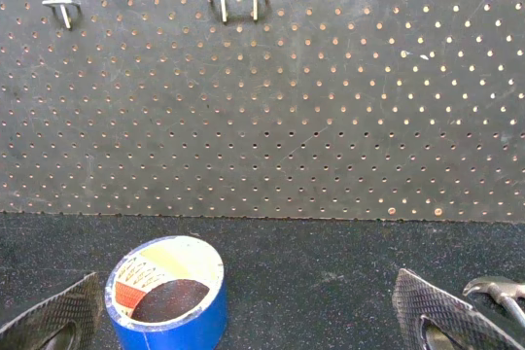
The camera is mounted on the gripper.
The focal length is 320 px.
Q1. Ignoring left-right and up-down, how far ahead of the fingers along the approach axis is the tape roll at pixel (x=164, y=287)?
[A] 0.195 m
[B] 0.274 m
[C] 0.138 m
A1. [C]

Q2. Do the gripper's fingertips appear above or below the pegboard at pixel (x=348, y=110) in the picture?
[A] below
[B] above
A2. [A]

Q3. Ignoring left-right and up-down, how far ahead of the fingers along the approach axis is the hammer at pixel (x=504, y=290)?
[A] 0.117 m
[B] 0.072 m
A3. [A]

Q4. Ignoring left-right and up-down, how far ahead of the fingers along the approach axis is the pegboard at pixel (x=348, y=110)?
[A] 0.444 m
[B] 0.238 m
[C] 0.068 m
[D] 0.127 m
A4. [B]

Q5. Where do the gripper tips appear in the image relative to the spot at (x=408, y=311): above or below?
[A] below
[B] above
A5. [B]

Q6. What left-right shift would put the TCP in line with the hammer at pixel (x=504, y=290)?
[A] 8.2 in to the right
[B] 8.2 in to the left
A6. [A]

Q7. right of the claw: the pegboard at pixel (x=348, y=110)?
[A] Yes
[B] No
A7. [A]

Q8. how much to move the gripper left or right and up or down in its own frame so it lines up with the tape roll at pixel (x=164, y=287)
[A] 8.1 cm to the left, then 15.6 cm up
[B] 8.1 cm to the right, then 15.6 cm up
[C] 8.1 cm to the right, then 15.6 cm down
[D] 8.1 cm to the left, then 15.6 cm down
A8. [D]

